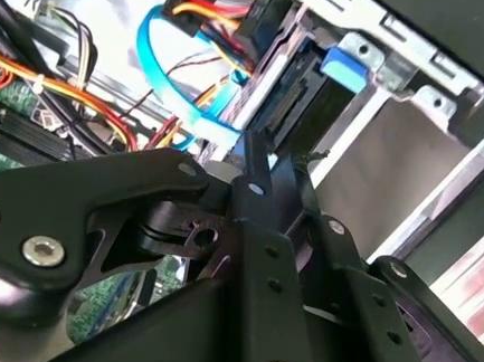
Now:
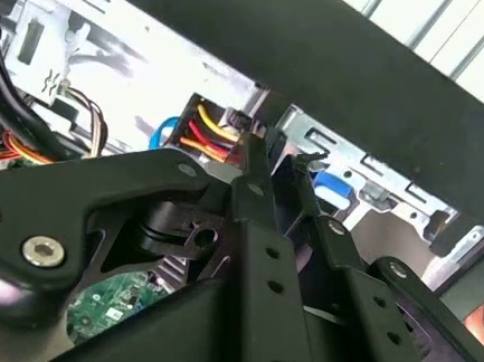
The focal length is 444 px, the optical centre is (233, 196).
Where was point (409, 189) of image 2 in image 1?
[435, 60]
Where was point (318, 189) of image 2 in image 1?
[329, 66]
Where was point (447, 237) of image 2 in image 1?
[477, 124]
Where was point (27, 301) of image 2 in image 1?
on the gripper
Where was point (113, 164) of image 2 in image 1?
on the gripper
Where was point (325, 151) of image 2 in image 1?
[339, 11]
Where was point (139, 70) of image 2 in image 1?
out of view
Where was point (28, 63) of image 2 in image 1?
out of view
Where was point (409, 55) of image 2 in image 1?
out of view
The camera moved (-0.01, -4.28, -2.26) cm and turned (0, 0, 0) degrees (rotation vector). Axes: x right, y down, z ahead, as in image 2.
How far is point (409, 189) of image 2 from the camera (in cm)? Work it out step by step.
Match in image 1: (435, 60)
Lens distortion: small
Corrected for the turn = (435, 60) rotated by (0, 0, 0) degrees = (435, 60)
Shift in y = 60 - 189 = -129 px
Pixels from centre = 60 - 196 = -136 px
Depth = (focal length * move down - pixels from centre * move ahead) / shift = (444 * (-4.28) - (-136) * (-2.26)) / (-129) = (-1900.32 - 307.36) / (-129) = -2207.68 / (-129) = 17.1 cm
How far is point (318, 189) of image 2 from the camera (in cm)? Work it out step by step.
Match in image 1: (329, 66)
Lens distortion: small
Corrected for the turn = (329, 66) rotated by (0, 0, 0) degrees = (329, 66)
Shift in y = 66 - 189 = -123 px
Pixels from centre = 66 - 196 = -130 px
Depth = (focal length * move down - pixels from centre * move ahead) / shift = (444 * (-4.28) - (-130) * (-2.26)) / (-123) = (-1900.32 - 293.8) / (-123) = -2194.12 / (-123) = 17.8 cm
